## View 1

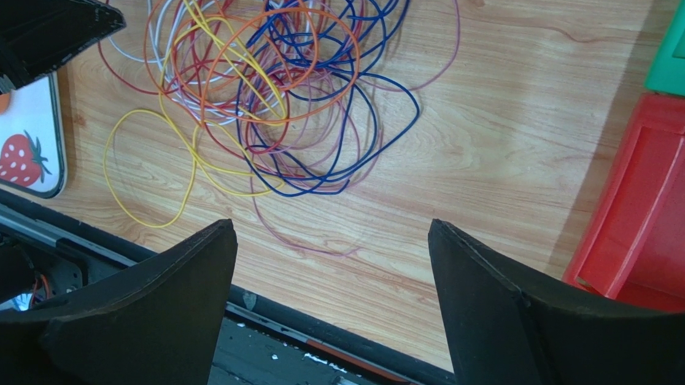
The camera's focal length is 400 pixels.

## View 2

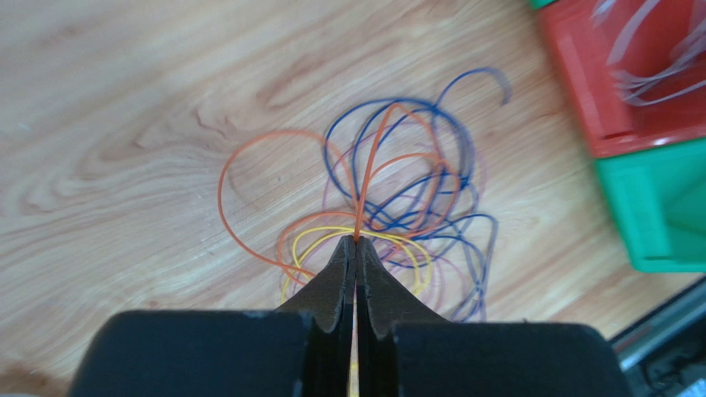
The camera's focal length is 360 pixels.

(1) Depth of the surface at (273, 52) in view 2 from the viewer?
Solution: approximately 0.227 m
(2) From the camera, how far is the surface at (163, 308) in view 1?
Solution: approximately 0.087 m
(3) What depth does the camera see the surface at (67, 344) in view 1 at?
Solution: approximately 0.056 m
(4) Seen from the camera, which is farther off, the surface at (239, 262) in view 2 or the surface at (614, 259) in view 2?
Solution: the surface at (614, 259) in view 2
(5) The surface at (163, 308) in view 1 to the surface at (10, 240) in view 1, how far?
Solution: approximately 0.520 m
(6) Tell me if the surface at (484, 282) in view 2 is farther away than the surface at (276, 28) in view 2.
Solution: yes
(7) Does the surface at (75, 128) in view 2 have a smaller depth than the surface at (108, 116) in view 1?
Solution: yes
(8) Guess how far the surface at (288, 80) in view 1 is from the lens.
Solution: approximately 0.287 m
